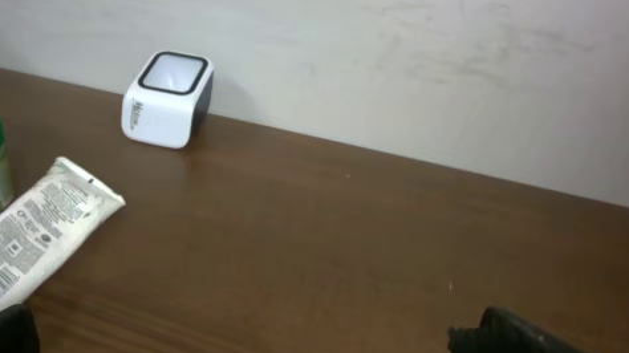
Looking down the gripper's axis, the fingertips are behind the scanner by 43.3 centimetres.
